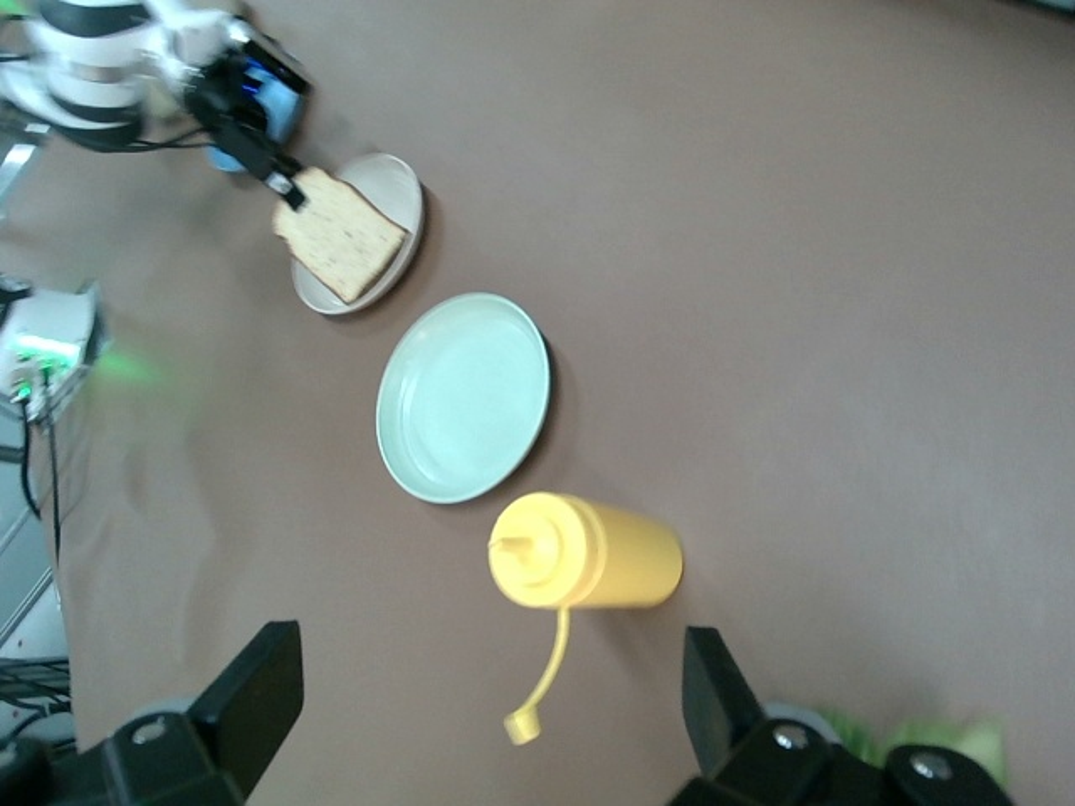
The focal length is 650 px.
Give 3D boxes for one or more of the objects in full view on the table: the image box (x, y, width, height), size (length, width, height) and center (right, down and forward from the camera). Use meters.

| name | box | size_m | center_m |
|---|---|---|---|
| yellow squeeze bottle | [489, 492, 193, 252] | [0.134, 0.055, 0.171] | [0.031, 0.132, 0.412] |
| light blue plate | [376, 294, 175, 210] | [0.189, 0.186, 0.020] | [-0.071, -0.004, 0.615] |

